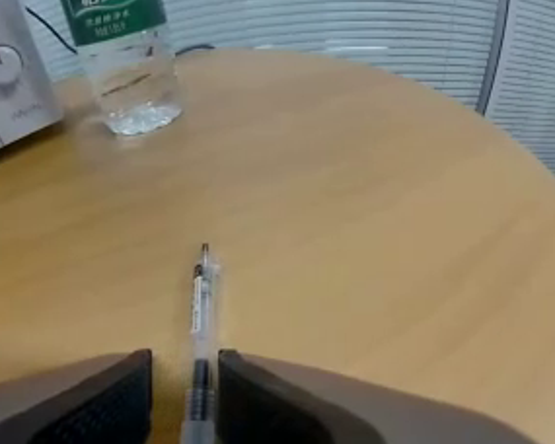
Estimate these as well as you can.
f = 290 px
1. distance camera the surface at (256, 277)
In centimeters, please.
14.1 centimeters or so.
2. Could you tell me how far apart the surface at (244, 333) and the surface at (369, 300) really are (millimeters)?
Looks like 57 millimeters.
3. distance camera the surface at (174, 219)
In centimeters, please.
Close to 16.9 centimeters.
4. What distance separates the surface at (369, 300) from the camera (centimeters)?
The surface at (369, 300) sits about 13.4 centimeters away.
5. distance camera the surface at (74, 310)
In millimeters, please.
That's 120 millimeters.
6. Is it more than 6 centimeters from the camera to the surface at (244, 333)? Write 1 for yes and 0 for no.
1
